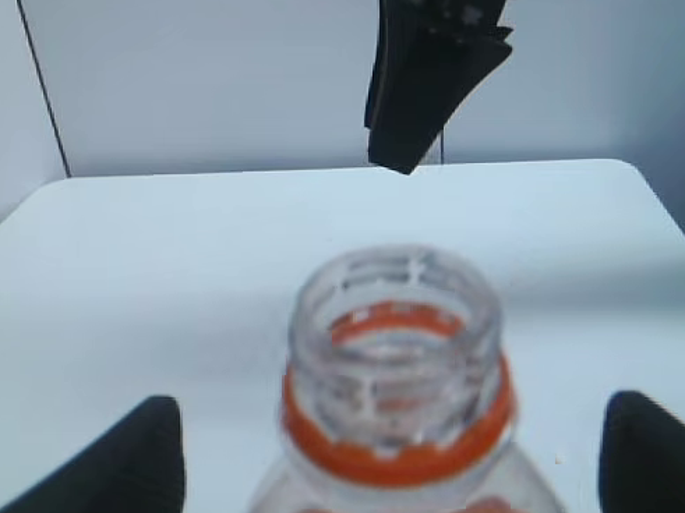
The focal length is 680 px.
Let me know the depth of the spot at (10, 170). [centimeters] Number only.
67.4
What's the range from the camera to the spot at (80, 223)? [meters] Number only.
0.625
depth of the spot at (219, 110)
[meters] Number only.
0.706
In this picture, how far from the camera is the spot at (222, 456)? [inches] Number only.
14.4
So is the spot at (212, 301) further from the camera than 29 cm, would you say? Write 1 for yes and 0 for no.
1
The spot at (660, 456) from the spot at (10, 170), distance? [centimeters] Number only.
69.3
